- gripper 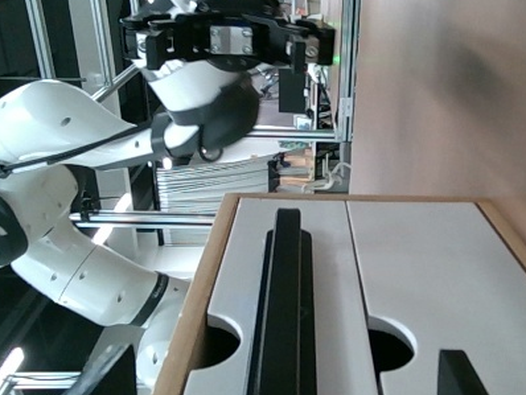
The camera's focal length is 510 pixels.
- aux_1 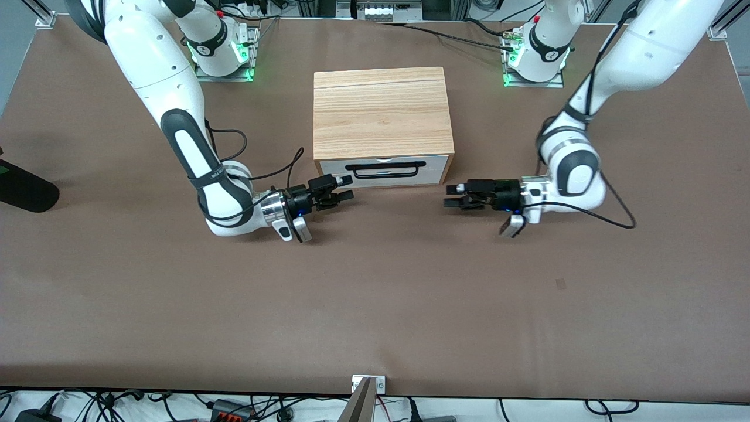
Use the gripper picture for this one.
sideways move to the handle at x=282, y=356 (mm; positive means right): -4
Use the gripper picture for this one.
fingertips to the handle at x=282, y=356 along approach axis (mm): 20
